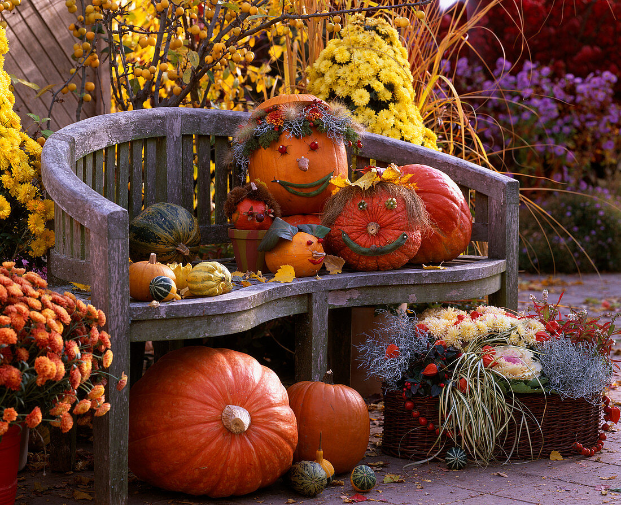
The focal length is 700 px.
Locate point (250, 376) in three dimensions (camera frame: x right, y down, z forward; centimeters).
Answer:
(-22, 45, 256)

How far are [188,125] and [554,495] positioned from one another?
7.65ft

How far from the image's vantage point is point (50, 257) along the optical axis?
2.84 meters

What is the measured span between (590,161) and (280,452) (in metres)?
9.11

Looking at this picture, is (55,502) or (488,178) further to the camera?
(488,178)

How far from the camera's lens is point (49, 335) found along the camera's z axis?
1943 mm

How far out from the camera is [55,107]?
3936mm

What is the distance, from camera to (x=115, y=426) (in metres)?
2.24

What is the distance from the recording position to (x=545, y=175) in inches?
398

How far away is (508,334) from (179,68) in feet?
8.01

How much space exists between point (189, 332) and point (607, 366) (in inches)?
69.1

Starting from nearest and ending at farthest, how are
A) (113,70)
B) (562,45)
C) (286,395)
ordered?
(286,395)
(113,70)
(562,45)

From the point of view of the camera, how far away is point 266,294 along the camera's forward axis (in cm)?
265

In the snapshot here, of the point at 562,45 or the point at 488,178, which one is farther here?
the point at 562,45

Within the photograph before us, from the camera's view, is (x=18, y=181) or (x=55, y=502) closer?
(x=55, y=502)

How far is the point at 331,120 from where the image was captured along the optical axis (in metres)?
3.35

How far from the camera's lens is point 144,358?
12.1ft

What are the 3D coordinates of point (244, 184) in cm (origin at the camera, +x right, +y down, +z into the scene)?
(-31, -32, 331)

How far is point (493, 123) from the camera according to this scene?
9.27m

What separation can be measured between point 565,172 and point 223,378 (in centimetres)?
833

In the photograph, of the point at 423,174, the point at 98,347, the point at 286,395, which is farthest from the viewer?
the point at 423,174

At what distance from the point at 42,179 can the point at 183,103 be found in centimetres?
203

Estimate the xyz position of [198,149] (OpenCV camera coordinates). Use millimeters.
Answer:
(-571, -522, 3590)
